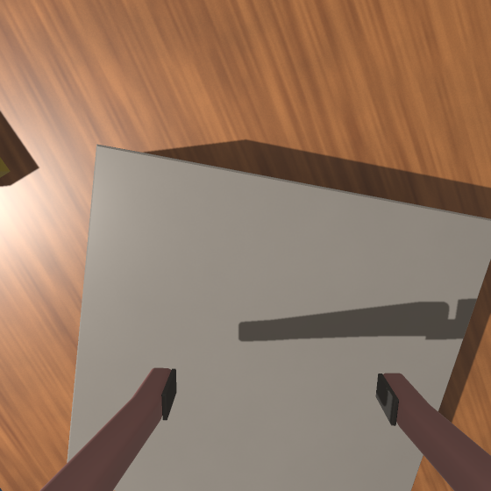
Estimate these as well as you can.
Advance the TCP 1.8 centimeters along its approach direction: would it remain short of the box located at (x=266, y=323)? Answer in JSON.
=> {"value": true}
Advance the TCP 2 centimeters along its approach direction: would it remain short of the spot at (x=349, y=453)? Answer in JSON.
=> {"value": true}
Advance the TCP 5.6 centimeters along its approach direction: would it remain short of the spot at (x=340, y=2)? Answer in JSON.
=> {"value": true}
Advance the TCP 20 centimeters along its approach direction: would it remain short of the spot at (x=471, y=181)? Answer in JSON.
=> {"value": false}
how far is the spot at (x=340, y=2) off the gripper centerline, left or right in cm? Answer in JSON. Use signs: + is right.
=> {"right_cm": 4.2}
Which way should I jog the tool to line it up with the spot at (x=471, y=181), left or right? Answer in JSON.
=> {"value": "right"}
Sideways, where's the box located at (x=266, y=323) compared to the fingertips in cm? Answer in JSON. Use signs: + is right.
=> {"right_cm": -0.2}
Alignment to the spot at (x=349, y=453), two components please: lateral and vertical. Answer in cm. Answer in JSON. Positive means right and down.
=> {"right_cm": 4.3, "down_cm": 6.9}
